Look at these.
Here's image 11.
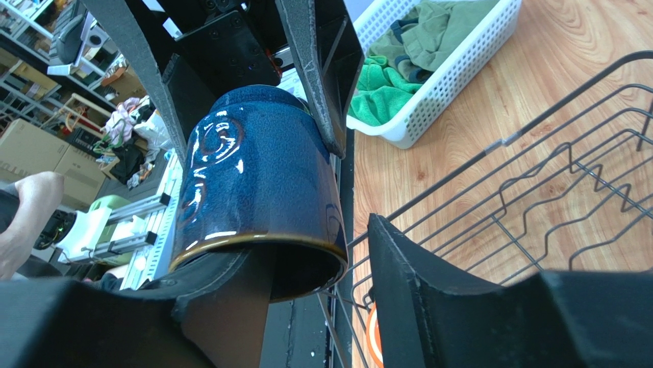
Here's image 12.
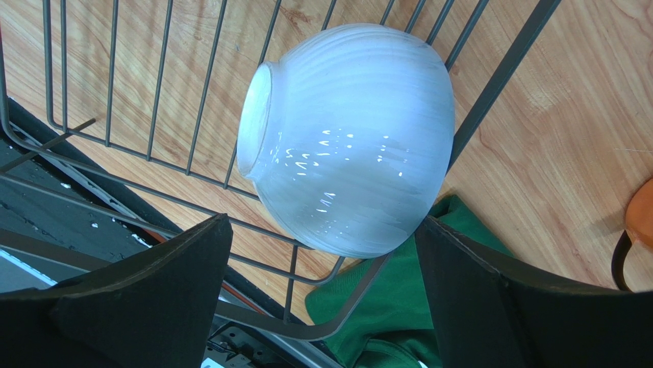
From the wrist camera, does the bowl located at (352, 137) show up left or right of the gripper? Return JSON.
{"result": "right"}
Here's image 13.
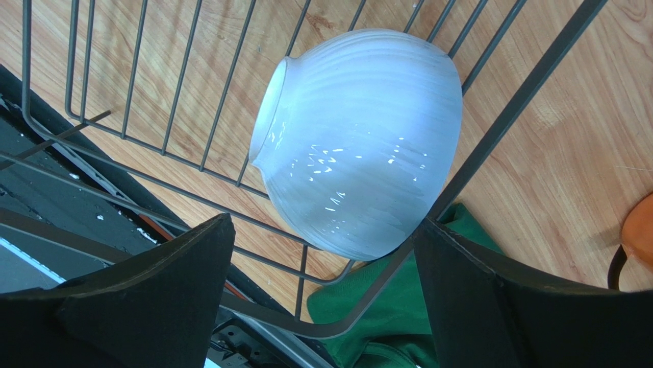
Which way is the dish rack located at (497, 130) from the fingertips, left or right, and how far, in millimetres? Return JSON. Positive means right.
{"right_mm": 72}
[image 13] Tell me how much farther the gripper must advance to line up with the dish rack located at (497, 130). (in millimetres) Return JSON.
{"result_mm": 19}
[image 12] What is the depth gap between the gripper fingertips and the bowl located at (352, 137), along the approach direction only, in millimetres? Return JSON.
{"result_mm": 8}
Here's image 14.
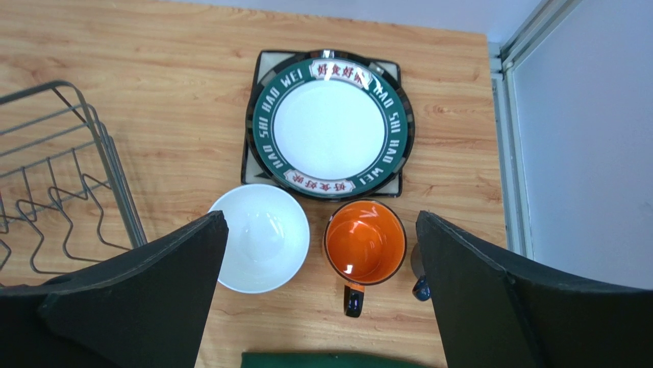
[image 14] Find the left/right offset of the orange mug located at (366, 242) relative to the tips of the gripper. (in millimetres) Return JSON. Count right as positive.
{"right_mm": 54}
